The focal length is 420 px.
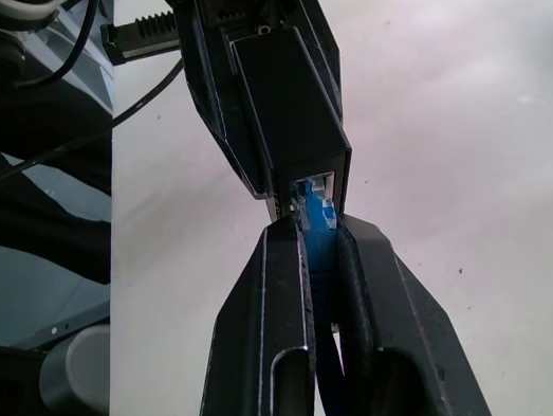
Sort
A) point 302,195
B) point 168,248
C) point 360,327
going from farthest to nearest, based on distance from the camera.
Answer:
point 168,248 > point 302,195 > point 360,327

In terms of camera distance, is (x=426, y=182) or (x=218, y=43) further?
(x=426, y=182)

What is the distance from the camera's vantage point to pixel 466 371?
0.197 ft

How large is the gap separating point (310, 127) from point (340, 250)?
1.16 inches

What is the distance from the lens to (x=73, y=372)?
1.142ft

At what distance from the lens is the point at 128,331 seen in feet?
0.814

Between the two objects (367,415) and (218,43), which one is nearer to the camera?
(367,415)

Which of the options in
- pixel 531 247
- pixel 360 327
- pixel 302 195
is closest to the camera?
pixel 360 327

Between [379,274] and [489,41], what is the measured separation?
10.33 inches

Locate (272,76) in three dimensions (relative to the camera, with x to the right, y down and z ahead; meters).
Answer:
(-0.001, -0.031, 0.097)

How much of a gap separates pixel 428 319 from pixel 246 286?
3.0 centimetres

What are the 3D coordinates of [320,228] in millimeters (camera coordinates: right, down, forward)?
(9, 4, 86)

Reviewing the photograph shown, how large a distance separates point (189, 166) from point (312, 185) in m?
0.222

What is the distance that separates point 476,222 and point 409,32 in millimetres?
163

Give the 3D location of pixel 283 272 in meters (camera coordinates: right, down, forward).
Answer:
(0.001, 0.011, 0.071)

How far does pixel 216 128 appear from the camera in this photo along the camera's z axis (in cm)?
10.2

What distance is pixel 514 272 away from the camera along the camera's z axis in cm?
19.3

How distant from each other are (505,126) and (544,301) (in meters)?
0.102

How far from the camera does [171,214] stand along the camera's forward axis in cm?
28.7

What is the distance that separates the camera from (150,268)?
26.9 cm

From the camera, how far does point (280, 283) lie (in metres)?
0.068

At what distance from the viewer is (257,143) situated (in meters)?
0.096

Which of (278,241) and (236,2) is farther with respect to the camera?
(236,2)
